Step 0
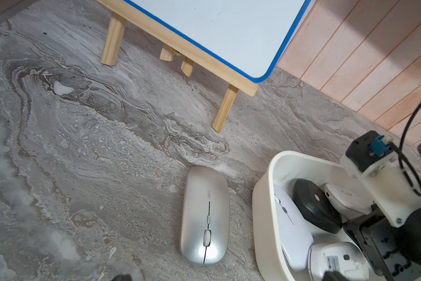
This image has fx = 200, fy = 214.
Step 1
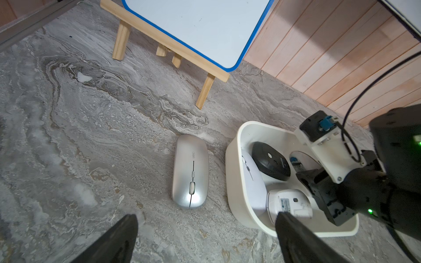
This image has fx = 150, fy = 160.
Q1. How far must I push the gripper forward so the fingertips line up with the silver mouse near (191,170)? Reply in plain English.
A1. 11.0 centimetres.

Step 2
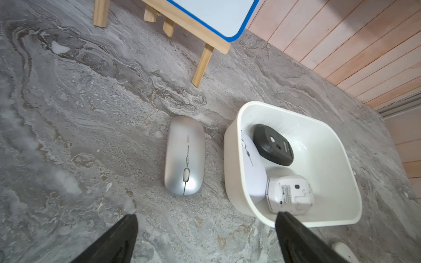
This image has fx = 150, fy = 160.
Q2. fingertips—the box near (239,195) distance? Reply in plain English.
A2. Around 9.7 centimetres to the box near (239,195).

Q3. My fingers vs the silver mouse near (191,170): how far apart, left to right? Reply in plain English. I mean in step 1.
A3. That's 2.3 centimetres left.

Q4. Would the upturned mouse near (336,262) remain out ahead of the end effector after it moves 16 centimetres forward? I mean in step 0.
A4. no

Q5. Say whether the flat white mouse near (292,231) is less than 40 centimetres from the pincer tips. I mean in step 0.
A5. yes

